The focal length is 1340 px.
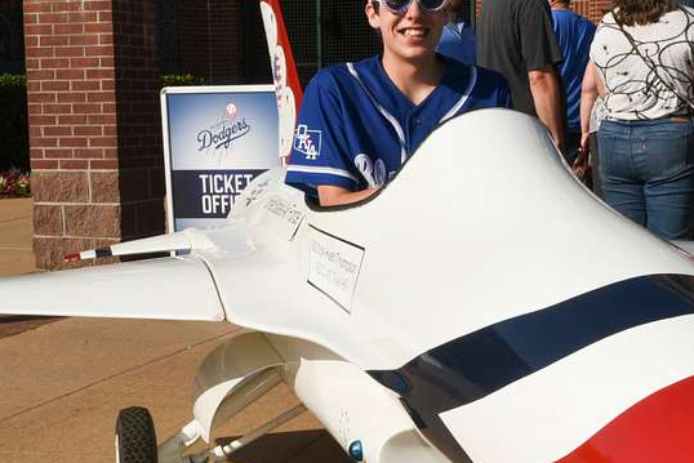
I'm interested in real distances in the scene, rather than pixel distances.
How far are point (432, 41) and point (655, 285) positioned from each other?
165 cm

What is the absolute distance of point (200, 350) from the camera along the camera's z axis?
764 centimetres

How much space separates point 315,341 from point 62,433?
2.56 meters

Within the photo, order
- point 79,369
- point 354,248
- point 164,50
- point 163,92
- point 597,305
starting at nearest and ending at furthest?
point 597,305
point 354,248
point 79,369
point 163,92
point 164,50

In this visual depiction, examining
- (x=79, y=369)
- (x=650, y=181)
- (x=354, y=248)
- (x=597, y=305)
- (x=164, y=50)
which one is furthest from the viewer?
(x=164, y=50)

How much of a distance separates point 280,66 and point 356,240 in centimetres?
412

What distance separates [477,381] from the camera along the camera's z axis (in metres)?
2.89

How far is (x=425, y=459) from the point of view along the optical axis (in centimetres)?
345

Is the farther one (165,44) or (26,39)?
(165,44)

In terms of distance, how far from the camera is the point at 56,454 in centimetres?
559

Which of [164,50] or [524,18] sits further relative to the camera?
[164,50]

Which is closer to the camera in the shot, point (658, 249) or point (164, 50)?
point (658, 249)

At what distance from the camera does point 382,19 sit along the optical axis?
430cm

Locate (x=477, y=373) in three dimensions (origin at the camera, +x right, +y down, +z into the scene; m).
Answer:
(0.29, 0.31, 2.90)

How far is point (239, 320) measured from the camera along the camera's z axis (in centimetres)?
415

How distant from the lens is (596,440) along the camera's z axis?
2.56 meters

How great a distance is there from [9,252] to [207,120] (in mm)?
3280

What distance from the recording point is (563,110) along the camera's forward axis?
22.4ft

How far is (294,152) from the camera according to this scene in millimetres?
4306

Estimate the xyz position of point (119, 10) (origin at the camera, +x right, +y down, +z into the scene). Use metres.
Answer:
(-1.71, -1.66, 10.39)

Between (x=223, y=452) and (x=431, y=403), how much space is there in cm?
200

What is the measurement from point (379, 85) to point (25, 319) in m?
5.05

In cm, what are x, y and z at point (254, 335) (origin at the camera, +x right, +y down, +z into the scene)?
(-33, 38, 486)
